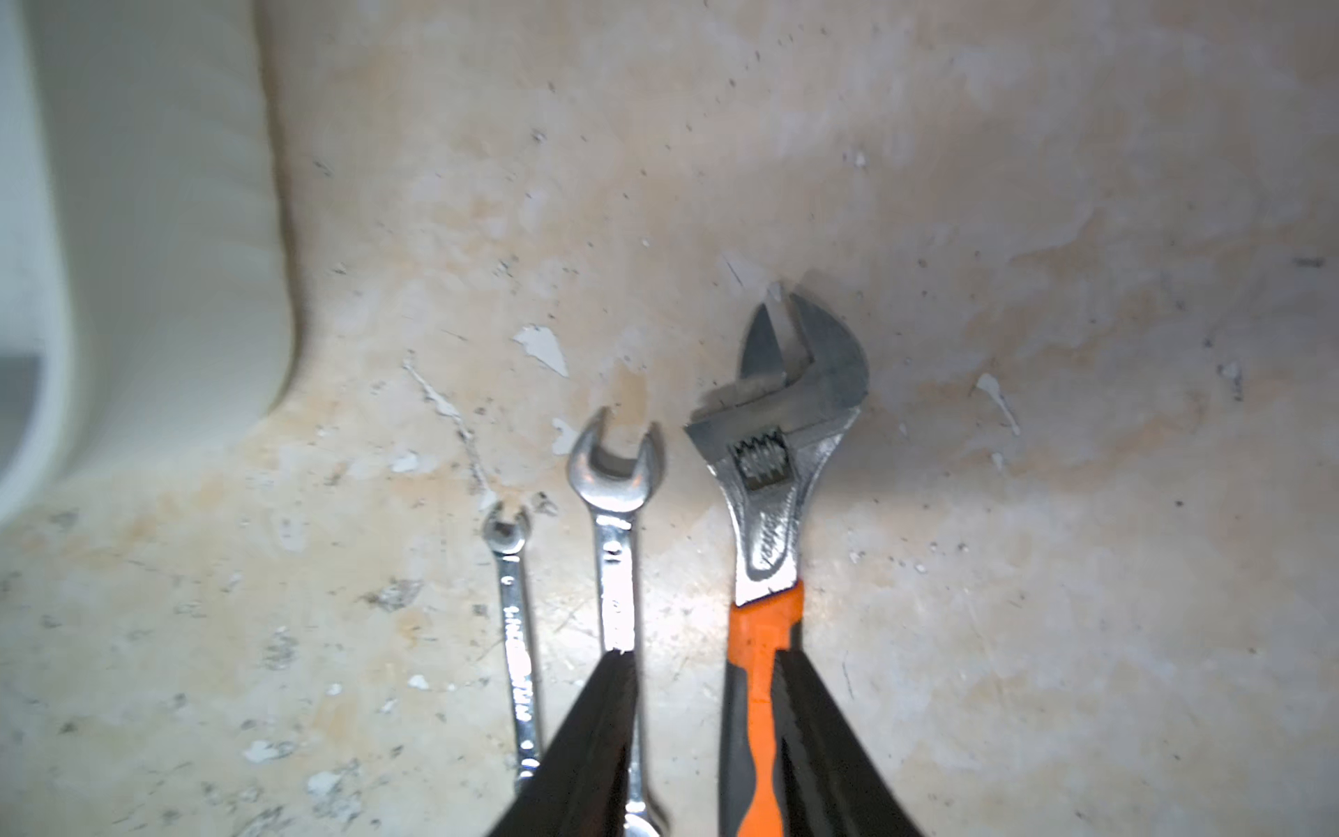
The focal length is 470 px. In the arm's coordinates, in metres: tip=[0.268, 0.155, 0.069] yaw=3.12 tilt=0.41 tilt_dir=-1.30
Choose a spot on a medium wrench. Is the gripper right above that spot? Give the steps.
Medium wrench: at (616, 550)
Spot straight below the gripper: (701, 561)
Offset right in the image ~ -0.028 m
Offset up in the image ~ 0.003 m
Image right, in the arm's axes = (cos(yaw), sin(yaw)) = (cos(3.12), sin(3.12)) = (-1.000, 0.022)
Image up, in the arm's axes = (-sin(yaw), cos(yaw)) = (-0.022, -1.000)
Move = offset right * image right + offset up * image up = -0.028 * (-1.000, 0.022) + 0.003 * (-0.022, -1.000) = (0.028, -0.004) m
Goal = tip + move = (0.268, 0.155) + (0.028, -0.004) = (0.296, 0.151) m
Distance to move = sqrt(0.028**2 + (-0.004)**2) = 0.028 m
Lined up (within 0.02 m)? 0.028 >= 0.02, so no
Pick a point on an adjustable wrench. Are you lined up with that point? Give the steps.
Adjustable wrench: at (783, 463)
Spot straight below the gripper: (701, 561)
Offset right in the image ~ 0.025 m
Offset up in the image ~ 0.033 m
Image right, in the arm's axes = (cos(yaw), sin(yaw)) = (cos(3.12), sin(3.12)) = (-1.000, 0.022)
Image up, in the arm's axes = (-sin(yaw), cos(yaw)) = (-0.022, -1.000)
Move = offset right * image right + offset up * image up = 0.025 * (-1.000, 0.022) + 0.033 * (-0.022, -1.000) = (-0.026, -0.032) m
Goal = tip + move = (0.268, 0.155) + (-0.026, -0.032) = (0.242, 0.123) m
Distance to move = sqrt((-0.026)**2 + (-0.032)**2) = 0.041 m
Lined up (within 0.02 m)? 0.041 >= 0.02, so no
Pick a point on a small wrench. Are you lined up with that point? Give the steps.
Small wrench: at (517, 617)
Spot straight below the gripper: (701, 561)
Offset right in the image ~ -0.065 m
Offset up in the image ~ -0.021 m
Image right, in the arm's axes = (cos(yaw), sin(yaw)) = (cos(3.12), sin(3.12)) = (-1.000, 0.022)
Image up, in the arm's axes = (-sin(yaw), cos(yaw)) = (-0.022, -1.000)
Move = offset right * image right + offset up * image up = -0.065 * (-1.000, 0.022) + (-0.021) * (-0.022, -1.000) = (0.065, 0.020) m
Goal = tip + move = (0.268, 0.155) + (0.065, 0.020) = (0.333, 0.175) m
Distance to move = sqrt(0.065**2 + 0.020**2) = 0.068 m
Lined up (within 0.02 m)? 0.068 >= 0.02, so no
